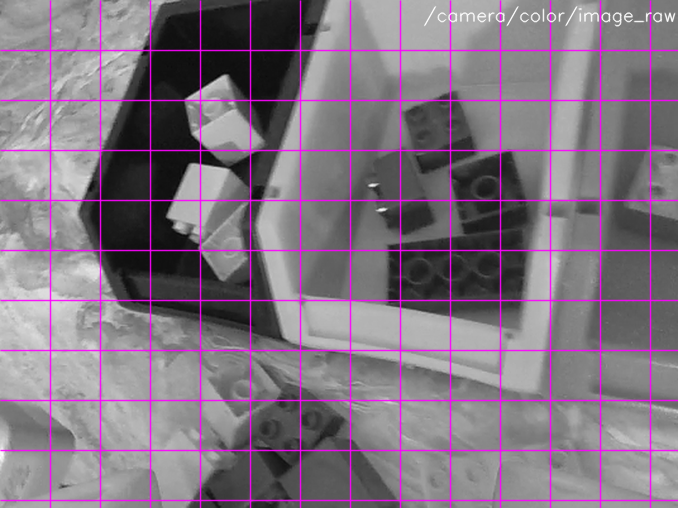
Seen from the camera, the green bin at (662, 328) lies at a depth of 21cm.
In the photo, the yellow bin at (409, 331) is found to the right of the gripper.
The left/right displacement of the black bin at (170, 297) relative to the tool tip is 9cm to the left.
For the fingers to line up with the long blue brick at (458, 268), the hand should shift 6cm to the right.
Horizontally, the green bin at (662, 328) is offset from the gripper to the right.
